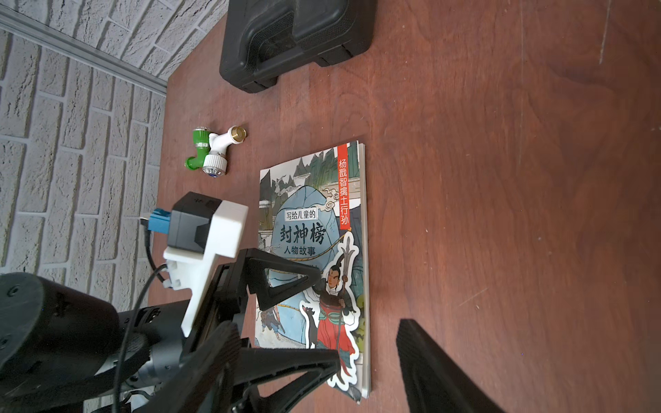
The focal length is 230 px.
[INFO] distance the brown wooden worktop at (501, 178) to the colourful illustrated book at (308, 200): 19.4 cm
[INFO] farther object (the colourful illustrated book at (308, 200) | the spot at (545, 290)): the colourful illustrated book at (308, 200)
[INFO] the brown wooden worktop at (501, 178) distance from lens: 17.6 cm
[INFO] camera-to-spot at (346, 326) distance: 24.4 cm
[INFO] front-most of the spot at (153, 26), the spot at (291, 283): the spot at (291, 283)
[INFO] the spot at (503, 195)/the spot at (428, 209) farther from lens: the spot at (428, 209)
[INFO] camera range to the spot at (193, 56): 60.6 cm
